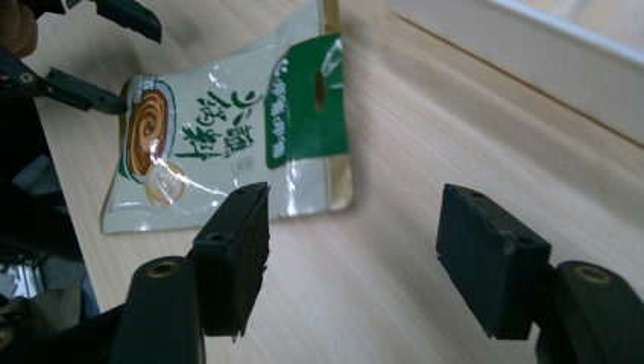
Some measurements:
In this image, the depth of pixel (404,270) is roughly 152mm.
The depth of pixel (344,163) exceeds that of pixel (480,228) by 85mm.
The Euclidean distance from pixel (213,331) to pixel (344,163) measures 106mm.
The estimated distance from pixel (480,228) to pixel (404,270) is 80mm.
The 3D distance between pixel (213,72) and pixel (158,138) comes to 56mm.
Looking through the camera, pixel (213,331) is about 72mm away.
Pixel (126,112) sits 231mm from the camera.
